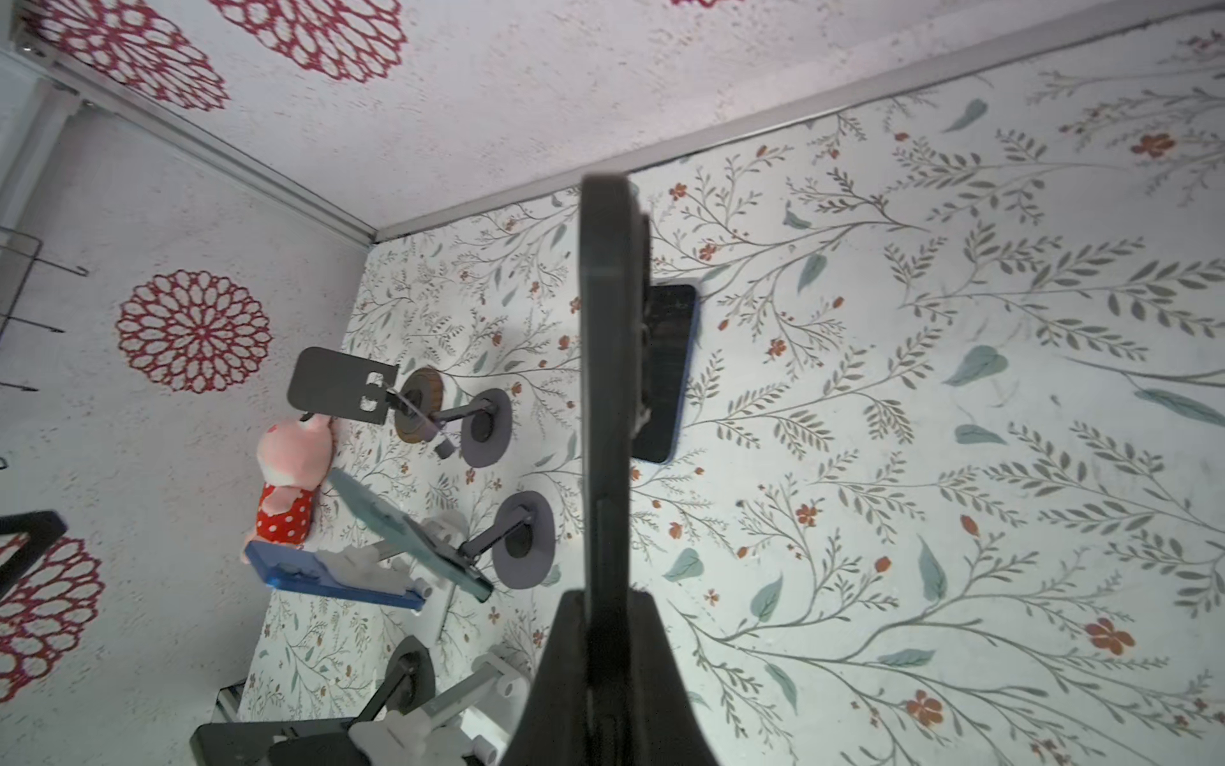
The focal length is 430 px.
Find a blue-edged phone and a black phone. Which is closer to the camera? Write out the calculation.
Blue-edged phone: at (291, 570), depth: about 32.7 cm
Black phone: at (670, 317), depth: about 37.3 cm
Compare the depths: 32.7 < 37.3
Answer: blue-edged phone
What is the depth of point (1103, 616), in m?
0.208
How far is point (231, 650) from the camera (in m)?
0.673
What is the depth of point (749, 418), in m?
0.324
